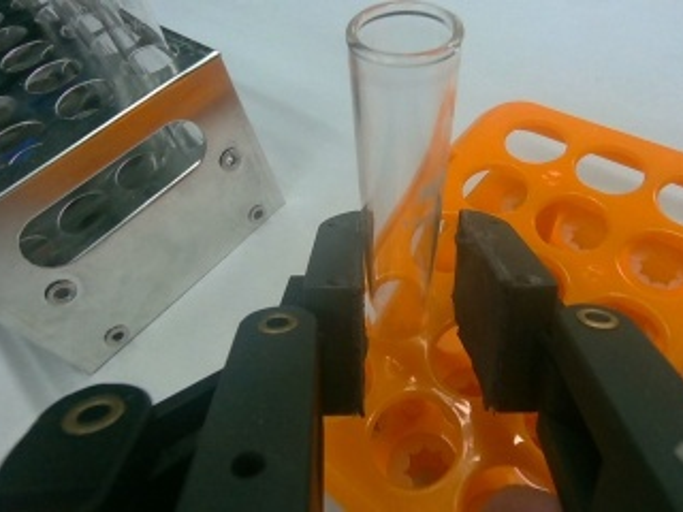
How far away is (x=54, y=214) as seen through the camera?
0.150m

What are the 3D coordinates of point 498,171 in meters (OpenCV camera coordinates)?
(0.045, -0.024, 0.130)

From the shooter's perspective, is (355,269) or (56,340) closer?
(355,269)

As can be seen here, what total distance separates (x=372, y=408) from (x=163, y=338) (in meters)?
0.110

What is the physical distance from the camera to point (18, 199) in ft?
0.429

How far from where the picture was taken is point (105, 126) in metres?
0.138

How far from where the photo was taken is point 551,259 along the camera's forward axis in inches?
4.28

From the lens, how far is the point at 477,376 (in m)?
0.099

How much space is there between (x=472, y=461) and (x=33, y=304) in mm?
136

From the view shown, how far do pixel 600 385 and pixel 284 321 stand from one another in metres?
0.045

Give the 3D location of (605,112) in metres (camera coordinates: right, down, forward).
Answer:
(0.118, -0.065, 0.199)

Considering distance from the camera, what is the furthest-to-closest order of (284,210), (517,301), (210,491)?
(284,210), (517,301), (210,491)

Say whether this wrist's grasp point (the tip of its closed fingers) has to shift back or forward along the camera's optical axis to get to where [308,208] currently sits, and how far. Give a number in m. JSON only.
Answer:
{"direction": "forward", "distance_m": 0.092}

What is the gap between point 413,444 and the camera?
94mm

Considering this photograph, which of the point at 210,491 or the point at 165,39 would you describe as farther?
the point at 165,39

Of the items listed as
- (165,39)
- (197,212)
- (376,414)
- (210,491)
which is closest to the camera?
(210,491)

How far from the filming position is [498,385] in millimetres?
78

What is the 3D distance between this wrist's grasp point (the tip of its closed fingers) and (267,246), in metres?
0.097

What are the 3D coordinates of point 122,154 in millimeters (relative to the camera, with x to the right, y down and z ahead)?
(-66, -31, 145)

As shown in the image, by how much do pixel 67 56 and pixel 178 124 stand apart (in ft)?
0.144

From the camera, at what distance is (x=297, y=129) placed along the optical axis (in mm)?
235

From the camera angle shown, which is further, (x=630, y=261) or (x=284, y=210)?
(x=284, y=210)

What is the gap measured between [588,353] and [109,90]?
5.91 inches

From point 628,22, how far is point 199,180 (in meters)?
0.232

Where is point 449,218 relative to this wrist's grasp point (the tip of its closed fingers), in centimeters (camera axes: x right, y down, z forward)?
(1.0, -1.8, 0.5)

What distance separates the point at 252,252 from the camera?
195mm

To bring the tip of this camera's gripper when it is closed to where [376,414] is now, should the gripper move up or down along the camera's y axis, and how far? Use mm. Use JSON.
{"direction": "down", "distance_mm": 25}
